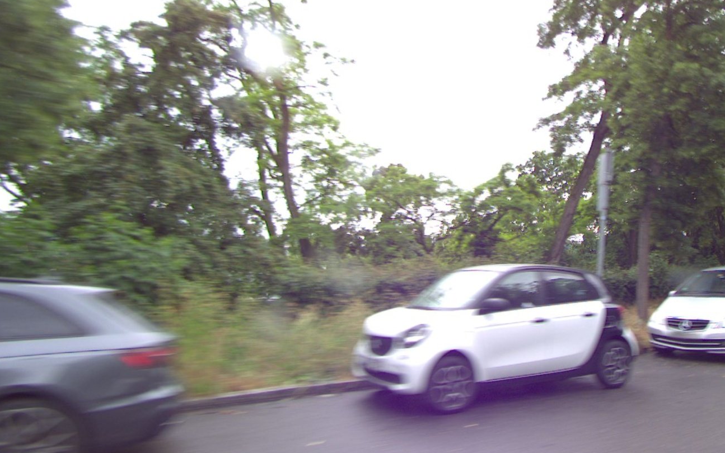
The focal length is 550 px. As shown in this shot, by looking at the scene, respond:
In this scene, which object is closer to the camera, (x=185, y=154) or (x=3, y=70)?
(x=3, y=70)

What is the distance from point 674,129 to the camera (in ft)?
41.0

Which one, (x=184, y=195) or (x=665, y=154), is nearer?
(x=665, y=154)

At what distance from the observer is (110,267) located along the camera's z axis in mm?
10034

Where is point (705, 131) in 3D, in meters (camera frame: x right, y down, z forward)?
(6.82, -1.82, 10.30)

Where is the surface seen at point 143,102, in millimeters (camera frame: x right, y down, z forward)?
(-4964, -2716, 13575)

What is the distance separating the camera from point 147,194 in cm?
1230

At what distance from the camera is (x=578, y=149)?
19146mm

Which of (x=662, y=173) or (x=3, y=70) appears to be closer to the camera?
(x=3, y=70)

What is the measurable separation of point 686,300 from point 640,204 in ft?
10.9

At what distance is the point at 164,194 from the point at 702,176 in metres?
12.6

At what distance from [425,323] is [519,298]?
1.21 meters

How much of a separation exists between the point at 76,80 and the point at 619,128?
1194 cm

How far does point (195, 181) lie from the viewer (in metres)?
12.7

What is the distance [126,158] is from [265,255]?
346 cm

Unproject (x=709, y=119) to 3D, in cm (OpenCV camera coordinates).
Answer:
(678, -203, 1012)

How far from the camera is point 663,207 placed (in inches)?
492

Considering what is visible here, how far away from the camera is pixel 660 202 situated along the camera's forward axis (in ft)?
39.4

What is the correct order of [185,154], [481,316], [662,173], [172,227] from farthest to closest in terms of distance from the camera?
[172,227]
[185,154]
[662,173]
[481,316]

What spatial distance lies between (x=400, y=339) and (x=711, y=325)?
582cm

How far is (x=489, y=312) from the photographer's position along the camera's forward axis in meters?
5.96

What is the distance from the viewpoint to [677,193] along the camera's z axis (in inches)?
483

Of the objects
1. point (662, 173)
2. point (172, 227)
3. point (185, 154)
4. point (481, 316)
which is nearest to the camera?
point (481, 316)
